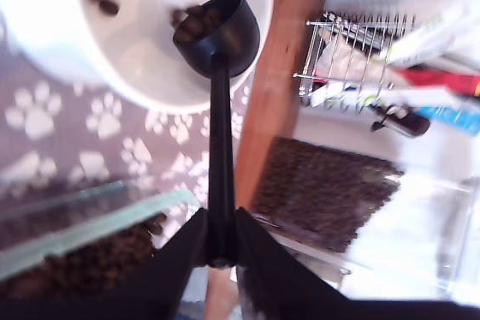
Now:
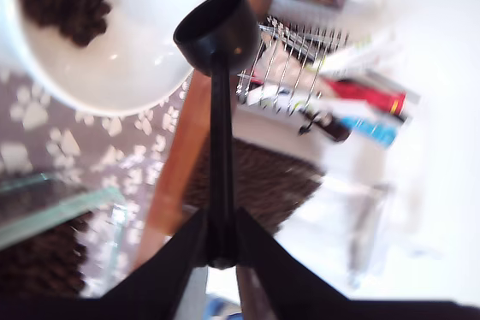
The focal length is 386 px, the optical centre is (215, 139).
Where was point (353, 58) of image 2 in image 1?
[424, 41]
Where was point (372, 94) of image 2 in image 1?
[451, 77]
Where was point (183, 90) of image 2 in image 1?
[245, 95]
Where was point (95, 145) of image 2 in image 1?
[165, 152]
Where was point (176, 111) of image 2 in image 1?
[240, 117]
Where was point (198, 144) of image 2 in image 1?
[265, 149]
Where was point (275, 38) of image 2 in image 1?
[334, 33]
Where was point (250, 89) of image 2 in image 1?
[313, 90]
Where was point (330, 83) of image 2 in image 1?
[401, 71]
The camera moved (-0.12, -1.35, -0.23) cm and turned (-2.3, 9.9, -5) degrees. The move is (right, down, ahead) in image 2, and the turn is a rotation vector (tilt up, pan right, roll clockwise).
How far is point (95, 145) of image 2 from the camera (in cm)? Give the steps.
Same point in image 1: (165, 152)
Lens distortion: small
Without the rotation = (165, 152) rotated by (2.3, -9.9, 5) degrees = (95, 129)
Disparity in y = 129 - 145 = -16 px
Pixels from centre = 129 - 139 = -10 px
Depth = (focal length * move down - pixels from centre * move ahead) / disparity = (386 * (-1.35) - (-10) * (-0.23)) / (-16) = (-521.1 - 2.3) / (-16) = -523.4 / (-16) = 32.7 cm
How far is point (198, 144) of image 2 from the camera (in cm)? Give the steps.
Same point in image 1: (265, 149)
Lens distortion: small
Without the rotation = (265, 149) rotated by (2.3, -9.9, 5) degrees = (198, 135)
Disparity in y = 135 - 144 = -9 px, too small to triangulate
Estimated depth: about 58.5 cm
